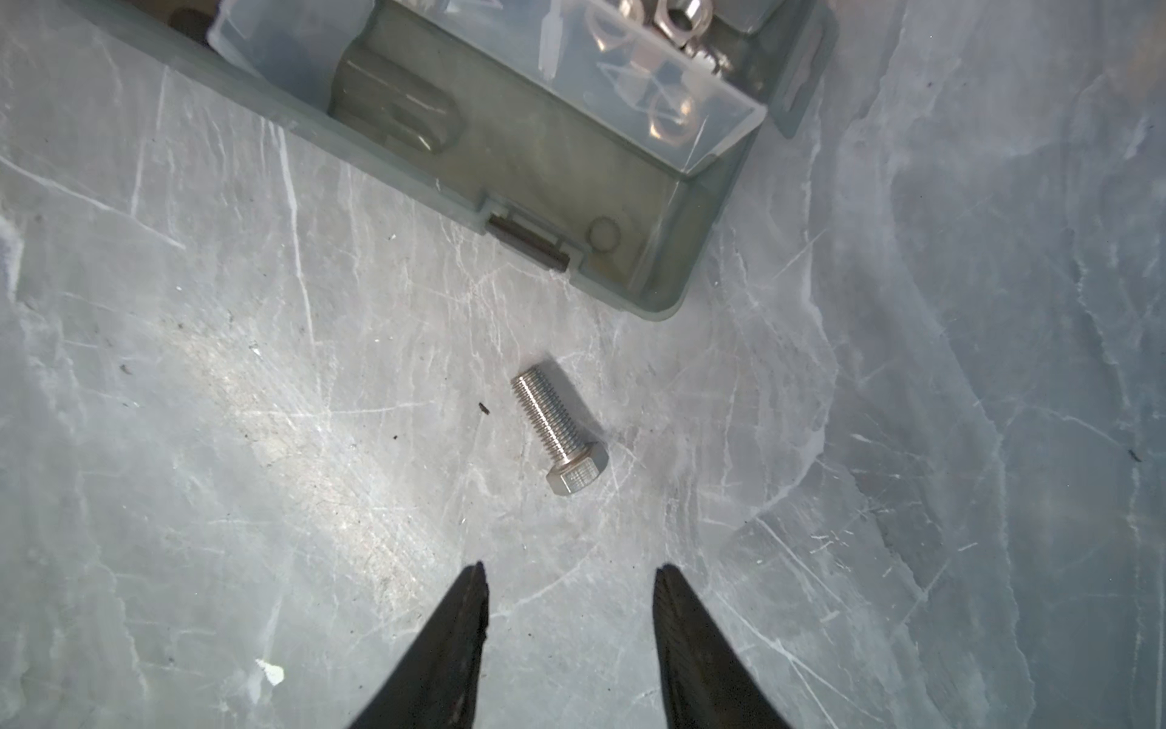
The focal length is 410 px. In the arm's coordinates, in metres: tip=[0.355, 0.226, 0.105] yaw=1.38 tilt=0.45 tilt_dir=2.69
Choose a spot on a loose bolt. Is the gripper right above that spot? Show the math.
Loose bolt: at (562, 435)
Spot straight below the gripper: (540, 466)
Gap right in the image ≈ 0.008 m
Gap up in the image ≈ 0.017 m
Image right, in the arm's axes = (cos(yaw), sin(yaw)) = (cos(1.38), sin(1.38)) = (0.190, 0.982)
Image up, in the arm's axes = (-sin(yaw), cos(yaw)) = (-0.982, 0.190)
Move = gap right × image right + gap up × image up = 0.008 × (0.190, 0.982) + 0.017 × (-0.982, 0.190) = (-0.015, 0.011) m
Goal = tip + move = (0.355, 0.226) + (-0.015, 0.011) = (0.340, 0.237) m
Distance to move = √((-0.015)² + 0.011²) = 0.019 m
Lined up (within 0.02 m)? 0.019 < 0.02, so yes
